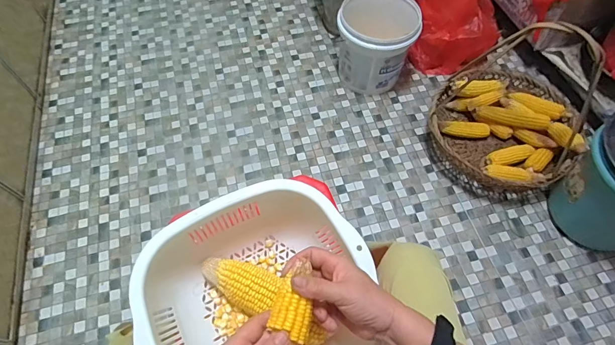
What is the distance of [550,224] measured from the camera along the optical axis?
109.7 cm

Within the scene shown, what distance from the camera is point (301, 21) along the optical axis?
1482 millimetres

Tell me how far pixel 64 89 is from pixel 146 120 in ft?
1.066

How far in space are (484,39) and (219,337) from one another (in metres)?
1.255

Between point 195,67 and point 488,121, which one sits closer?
point 488,121

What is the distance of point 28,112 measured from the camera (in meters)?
1.154

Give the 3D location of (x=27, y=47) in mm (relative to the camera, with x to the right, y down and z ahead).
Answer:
(-925, -413, 1221)

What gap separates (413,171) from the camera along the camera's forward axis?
3.928 ft

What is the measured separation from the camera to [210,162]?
118.3 centimetres

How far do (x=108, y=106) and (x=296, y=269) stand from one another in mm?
1139

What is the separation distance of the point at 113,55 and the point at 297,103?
28.04 inches

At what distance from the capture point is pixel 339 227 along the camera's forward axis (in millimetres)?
466

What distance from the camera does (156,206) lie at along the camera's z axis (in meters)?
1.107

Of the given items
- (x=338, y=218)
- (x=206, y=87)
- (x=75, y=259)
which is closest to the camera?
(x=338, y=218)

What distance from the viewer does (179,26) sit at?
1.442 metres

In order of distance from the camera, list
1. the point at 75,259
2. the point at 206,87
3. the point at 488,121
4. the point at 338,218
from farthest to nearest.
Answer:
the point at 206,87 > the point at 488,121 > the point at 75,259 > the point at 338,218

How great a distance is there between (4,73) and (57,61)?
11.71 inches

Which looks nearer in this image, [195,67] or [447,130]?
[447,130]

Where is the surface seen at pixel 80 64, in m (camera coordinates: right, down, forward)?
(-0.826, -0.394, 1.344)

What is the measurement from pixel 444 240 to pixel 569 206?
0.352 m

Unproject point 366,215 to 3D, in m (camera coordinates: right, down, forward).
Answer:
(0.176, 0.129, 1.108)

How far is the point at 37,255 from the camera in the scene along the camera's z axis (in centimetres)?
102.6
